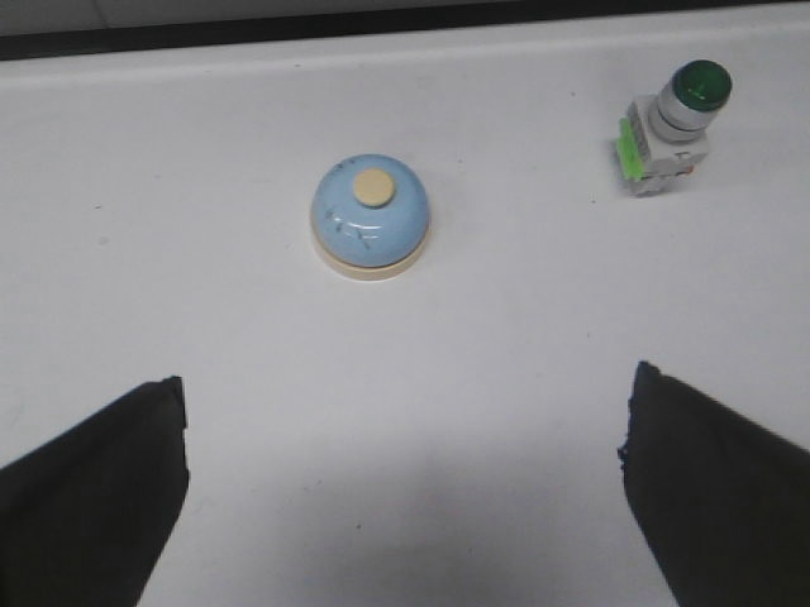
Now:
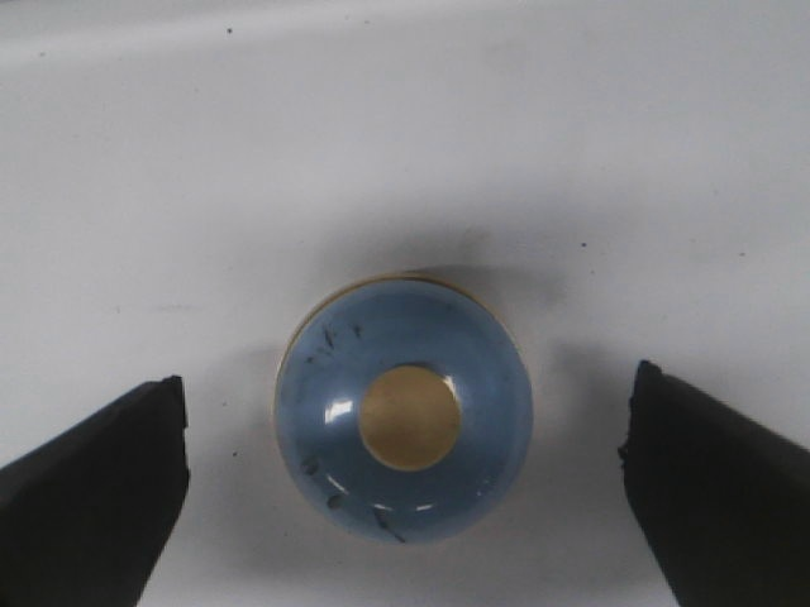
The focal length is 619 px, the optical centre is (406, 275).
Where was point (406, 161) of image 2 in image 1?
[376, 122]
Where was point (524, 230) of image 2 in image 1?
[432, 153]
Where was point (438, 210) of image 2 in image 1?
[391, 143]
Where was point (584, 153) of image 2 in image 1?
[461, 122]
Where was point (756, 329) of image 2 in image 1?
[543, 199]
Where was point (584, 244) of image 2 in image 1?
[461, 160]
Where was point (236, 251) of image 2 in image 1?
[291, 157]
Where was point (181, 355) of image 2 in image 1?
[262, 202]
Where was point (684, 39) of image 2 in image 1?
[508, 76]
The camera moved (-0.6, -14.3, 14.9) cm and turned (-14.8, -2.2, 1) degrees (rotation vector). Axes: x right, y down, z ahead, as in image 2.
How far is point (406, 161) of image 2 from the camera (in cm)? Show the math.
Match in image 1: (376, 122)
Lens distortion: small
Without the rotation = (376, 122) rotated by (14.8, 2.2, -1) degrees = (394, -63)
Disparity in y = -63 − 161 = -224 px
Pixels from centre = -63 − 275 = -338 px
Depth = (focal length × move down − pixels from centre × move ahead) / disparity = (619 × (-14.3) − (-338) × 14.9) / (-224) = (-8851.7 − (-5036.2)) / (-224) = -3815.5 / (-224) = 17.0 cm
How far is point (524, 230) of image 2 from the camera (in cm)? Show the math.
Match in image 1: (432, 153)
Lens distortion: small
Without the rotation = (432, 153) rotated by (14.8, 2.2, -1) degrees = (456, -28)
Disparity in y = -28 − 230 = -258 px
Pixels from centre = -28 − 275 = -303 px
Depth = (focal length × move down − pixels from centre × move ahead) / disparity = (619 × (-14.3) − (-303) × 14.9) / (-258) = (-8851.7 − (-4514.7)) / (-258) = -4337 / (-258) = 16.8 cm
